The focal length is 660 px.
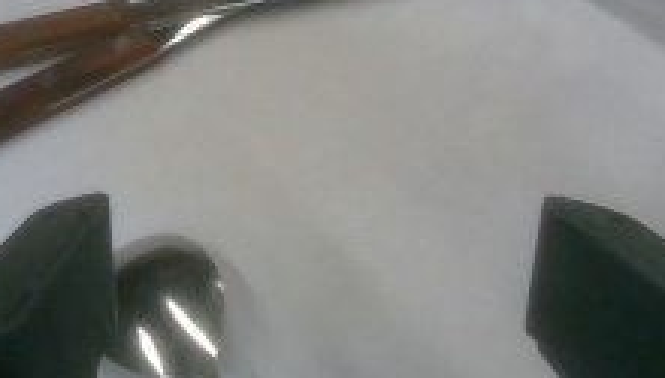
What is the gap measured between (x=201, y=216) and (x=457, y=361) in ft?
0.26

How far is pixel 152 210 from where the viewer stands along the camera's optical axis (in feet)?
0.62

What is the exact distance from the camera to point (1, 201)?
0.19 metres

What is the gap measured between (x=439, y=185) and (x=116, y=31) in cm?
12.0

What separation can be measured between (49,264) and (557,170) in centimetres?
15.2

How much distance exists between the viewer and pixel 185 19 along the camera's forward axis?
0.22 meters

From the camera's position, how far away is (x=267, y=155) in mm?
199

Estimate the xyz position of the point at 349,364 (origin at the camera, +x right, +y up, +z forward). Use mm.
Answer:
(4, -44, 165)

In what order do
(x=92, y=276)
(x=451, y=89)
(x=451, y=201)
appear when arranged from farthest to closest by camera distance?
(x=451, y=89) > (x=451, y=201) > (x=92, y=276)

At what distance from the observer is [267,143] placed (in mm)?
201

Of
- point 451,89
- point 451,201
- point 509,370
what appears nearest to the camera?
point 509,370

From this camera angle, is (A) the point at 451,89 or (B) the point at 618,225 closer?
(B) the point at 618,225

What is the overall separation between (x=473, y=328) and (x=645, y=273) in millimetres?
94

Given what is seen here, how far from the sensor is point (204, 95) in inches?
8.34

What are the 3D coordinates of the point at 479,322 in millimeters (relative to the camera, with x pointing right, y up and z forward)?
(36, -33, 170)

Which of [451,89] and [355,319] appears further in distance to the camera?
[451,89]

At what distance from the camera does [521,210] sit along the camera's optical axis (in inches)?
7.32

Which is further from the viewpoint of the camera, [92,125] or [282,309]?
[92,125]

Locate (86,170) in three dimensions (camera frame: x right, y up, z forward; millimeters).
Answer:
(-77, 6, 198)

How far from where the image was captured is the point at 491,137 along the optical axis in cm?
19.9

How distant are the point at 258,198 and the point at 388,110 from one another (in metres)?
0.05

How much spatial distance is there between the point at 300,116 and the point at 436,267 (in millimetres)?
64

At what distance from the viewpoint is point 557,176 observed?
0.627ft
